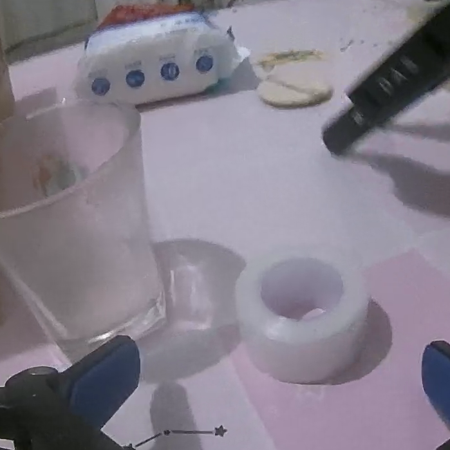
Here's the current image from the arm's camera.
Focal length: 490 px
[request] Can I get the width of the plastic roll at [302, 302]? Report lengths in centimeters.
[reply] That'd be about 4.2 centimeters.
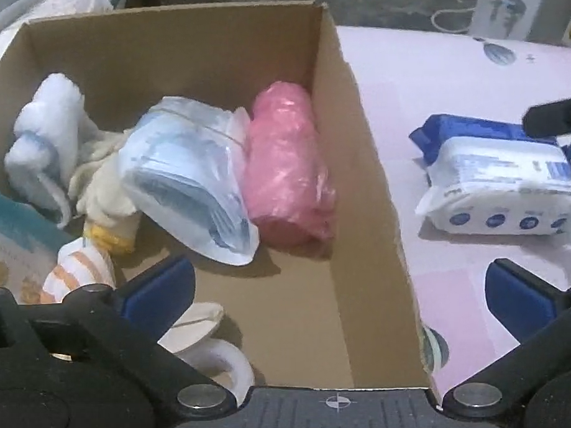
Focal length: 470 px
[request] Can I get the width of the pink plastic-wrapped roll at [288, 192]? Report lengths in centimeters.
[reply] That'd be about 5.0 centimeters.
